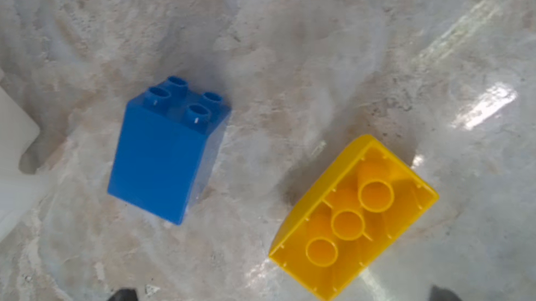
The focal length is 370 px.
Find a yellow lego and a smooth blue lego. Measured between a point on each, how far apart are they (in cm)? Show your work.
Yellow lego: pixel (367, 199), depth ≈ 14.1 cm
Smooth blue lego: pixel (174, 122), depth ≈ 13.2 cm
Gap across the image ≈ 7.6 cm
Depth gap = 14.1 − 13.2 = 0.9 cm
Straight-line distance = √(gap across the image² + depth gap²) = √(7.6² + 0.9²) = 7.7 cm
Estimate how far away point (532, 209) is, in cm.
15.2
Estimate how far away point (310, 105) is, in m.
0.155
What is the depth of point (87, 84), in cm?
16.9
